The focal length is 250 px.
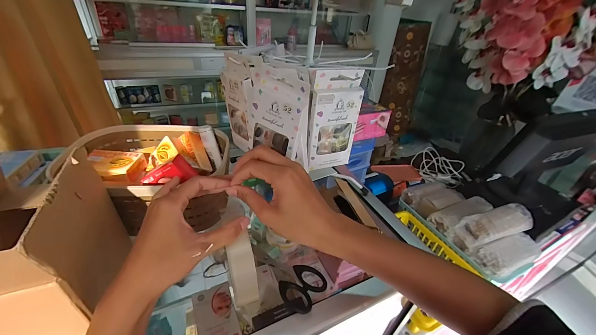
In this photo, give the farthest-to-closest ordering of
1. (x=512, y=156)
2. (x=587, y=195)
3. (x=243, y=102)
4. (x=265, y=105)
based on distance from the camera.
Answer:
1. (x=587, y=195)
2. (x=512, y=156)
3. (x=243, y=102)
4. (x=265, y=105)

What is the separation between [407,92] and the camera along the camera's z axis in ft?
7.741

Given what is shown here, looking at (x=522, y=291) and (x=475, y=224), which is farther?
(x=522, y=291)

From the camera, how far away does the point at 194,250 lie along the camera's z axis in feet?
0.773

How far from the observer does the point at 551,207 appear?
76.7 cm

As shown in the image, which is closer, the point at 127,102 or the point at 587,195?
the point at 587,195

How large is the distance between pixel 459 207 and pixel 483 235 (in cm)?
11.8

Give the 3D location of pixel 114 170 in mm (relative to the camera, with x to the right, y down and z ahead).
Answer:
(-255, 4, 355)

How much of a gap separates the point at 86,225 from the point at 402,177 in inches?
33.45

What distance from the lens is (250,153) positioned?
275mm

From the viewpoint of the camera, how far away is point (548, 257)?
2.642 feet

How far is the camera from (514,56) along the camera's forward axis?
2.448ft

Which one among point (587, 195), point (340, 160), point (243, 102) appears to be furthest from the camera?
point (587, 195)

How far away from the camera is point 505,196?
81.9cm

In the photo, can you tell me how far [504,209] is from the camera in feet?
1.878

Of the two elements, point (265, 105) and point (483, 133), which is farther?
point (483, 133)

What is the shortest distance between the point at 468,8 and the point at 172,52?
4.758 feet

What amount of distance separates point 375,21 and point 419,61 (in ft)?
2.087

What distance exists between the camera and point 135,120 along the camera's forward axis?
1.619 metres

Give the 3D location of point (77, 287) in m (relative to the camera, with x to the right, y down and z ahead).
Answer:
(-0.180, 0.098, 0.208)

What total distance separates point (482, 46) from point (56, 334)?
1.178 m

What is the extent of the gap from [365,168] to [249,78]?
0.469 metres

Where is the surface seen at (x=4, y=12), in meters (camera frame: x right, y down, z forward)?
(-0.796, -0.420, 0.691)
